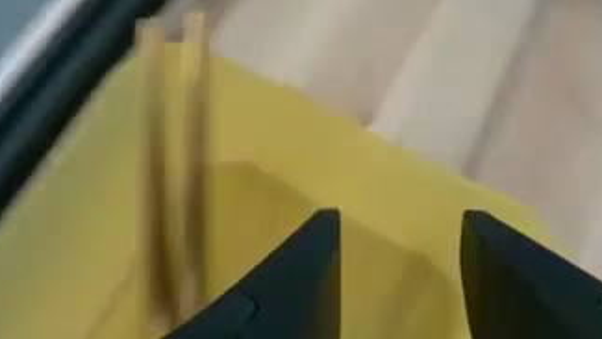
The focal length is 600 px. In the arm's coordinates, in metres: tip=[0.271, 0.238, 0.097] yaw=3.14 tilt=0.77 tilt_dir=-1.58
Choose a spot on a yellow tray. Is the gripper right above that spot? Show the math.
Yellow tray: pixel (43, 299)
Where the gripper would land: (380, 309)
Offset right in the image ≈ -0.112 m
Offset up in the image ≈ 0.003 m
Image right, in the arm's axes = (cos(yaw), sin(yaw)) = (cos(3.14), sin(3.14)) = (-1.000, 0.002)
Image up, in the arm's axes = (-sin(yaw), cos(yaw)) = (-0.002, -1.000)
Move = offset right * image right + offset up * image up = -0.112 * (-1.000, 0.002) + 0.003 * (-0.002, -1.000) = (0.112, -0.003) m
New position = tip + move = (0.271, 0.238) + (0.112, -0.003) = (0.383, 0.235) m
Length of the move = sqrt(0.112^2 + (-0.003)^2) = 0.112 m
Lined up (within 0.02 m)? 0.112 >= 0.02, so no
